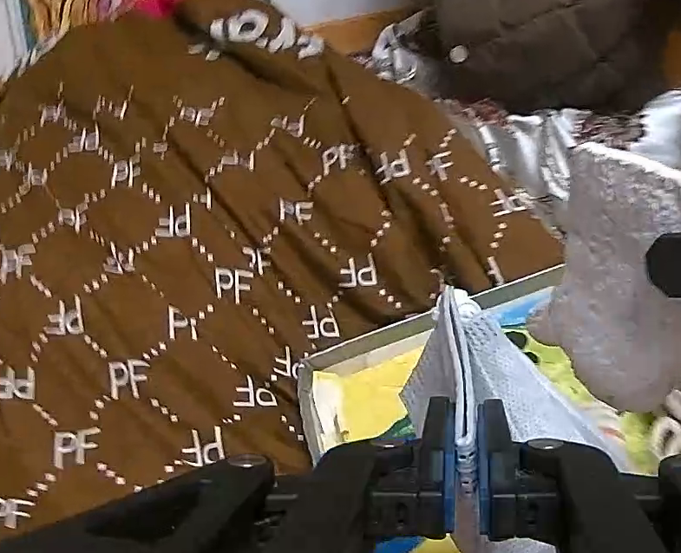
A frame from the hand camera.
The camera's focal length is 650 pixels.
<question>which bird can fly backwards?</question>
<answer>a hummingbird</answer>
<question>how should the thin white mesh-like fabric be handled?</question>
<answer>grip it gently and lift it slowly so the thin material doesn't tear or snag.</answer>
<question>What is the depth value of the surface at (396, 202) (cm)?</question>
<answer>55.5</answer>
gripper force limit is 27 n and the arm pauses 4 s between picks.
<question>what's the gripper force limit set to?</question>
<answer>27 n</answer>
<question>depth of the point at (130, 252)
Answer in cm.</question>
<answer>51.4</answer>
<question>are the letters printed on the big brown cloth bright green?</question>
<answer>no, the letters on the brown cloth are white.</answer>
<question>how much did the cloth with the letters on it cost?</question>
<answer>i can't tell its price from a photo.</answer>
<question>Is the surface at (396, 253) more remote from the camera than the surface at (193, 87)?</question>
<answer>Nope.</answer>
